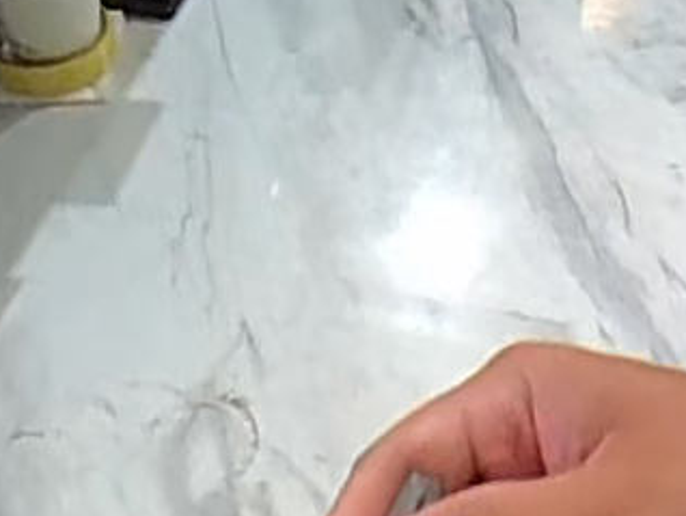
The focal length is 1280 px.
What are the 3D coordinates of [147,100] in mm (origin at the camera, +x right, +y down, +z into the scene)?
(-135, -110, 924)

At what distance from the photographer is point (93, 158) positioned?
87.4 cm

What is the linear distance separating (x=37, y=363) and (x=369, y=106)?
11.64 inches

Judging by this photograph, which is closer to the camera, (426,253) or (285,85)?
(426,253)

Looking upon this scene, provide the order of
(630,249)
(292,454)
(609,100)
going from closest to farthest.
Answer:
(292,454)
(630,249)
(609,100)

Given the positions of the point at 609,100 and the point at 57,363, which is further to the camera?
the point at 609,100

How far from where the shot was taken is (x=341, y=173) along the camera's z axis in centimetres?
86.4

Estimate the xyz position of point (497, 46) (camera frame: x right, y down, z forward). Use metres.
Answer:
(0.113, -0.156, 0.939)

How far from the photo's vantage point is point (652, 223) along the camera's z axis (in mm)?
803

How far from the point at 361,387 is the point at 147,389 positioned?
0.386 ft

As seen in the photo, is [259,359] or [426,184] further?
[426,184]

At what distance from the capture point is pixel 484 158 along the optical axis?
33.97 inches

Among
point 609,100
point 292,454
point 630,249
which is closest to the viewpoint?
point 292,454

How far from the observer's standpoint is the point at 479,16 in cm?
96.1

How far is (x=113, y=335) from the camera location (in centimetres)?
74.7

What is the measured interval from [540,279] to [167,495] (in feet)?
0.84

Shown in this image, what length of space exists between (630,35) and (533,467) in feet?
2.25

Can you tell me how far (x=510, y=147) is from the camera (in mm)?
868

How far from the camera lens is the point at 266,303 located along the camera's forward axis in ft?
2.54

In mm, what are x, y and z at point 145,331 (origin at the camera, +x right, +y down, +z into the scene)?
(-111, 42, 755)

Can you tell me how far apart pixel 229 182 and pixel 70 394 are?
0.18 metres

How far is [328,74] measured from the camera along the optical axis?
941 millimetres

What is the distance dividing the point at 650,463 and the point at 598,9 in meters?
0.73
